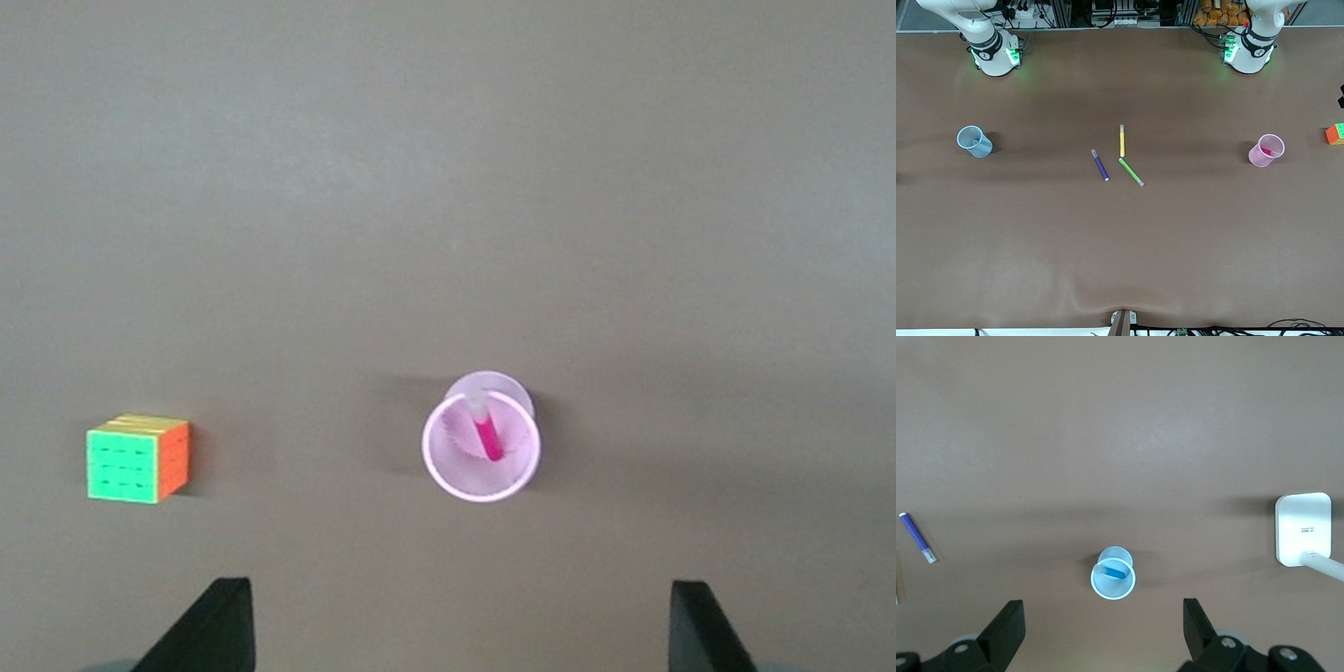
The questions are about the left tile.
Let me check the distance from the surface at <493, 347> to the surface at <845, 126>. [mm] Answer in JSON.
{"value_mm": 356}
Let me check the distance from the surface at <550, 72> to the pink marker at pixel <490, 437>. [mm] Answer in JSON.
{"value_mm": 314}
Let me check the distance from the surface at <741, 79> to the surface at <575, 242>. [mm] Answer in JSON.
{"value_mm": 194}
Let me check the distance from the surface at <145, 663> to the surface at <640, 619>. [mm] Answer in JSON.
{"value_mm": 619}
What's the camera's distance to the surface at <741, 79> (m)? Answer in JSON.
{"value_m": 0.585}
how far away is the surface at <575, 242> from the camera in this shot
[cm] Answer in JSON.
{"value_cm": 61.7}
